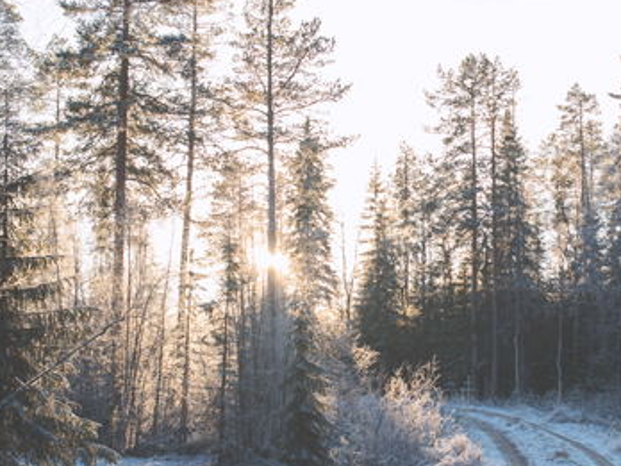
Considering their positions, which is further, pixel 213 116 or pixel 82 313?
pixel 213 116

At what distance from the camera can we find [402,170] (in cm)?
5612

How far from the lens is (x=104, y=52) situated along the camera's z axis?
849 inches

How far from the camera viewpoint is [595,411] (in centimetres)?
3060

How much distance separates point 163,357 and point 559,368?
869 inches

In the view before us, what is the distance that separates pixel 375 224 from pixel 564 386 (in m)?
16.8

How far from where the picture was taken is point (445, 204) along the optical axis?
41.7m

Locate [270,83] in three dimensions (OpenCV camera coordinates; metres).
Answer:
(-1.20, -5.02, 24.61)

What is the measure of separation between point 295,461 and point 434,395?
8.29m

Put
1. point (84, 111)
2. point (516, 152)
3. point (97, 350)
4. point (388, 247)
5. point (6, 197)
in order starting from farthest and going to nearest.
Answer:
point (388, 247) → point (516, 152) → point (84, 111) → point (97, 350) → point (6, 197)

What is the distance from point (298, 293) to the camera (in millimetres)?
20130

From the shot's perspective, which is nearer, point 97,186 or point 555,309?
point 97,186

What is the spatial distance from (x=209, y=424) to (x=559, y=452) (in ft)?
31.8

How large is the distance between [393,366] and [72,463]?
133 ft

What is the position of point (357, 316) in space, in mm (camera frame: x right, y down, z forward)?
(3533, 5753, 50637)

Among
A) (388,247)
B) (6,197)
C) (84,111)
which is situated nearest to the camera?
(6,197)

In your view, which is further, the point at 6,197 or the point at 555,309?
the point at 555,309

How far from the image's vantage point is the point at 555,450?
1974 centimetres

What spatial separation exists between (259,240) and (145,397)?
24.4 ft

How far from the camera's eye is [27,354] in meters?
10.1

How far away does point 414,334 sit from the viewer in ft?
159

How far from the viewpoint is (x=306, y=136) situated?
970 inches

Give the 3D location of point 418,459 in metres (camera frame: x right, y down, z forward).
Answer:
(2.85, 5.77, 18.61)
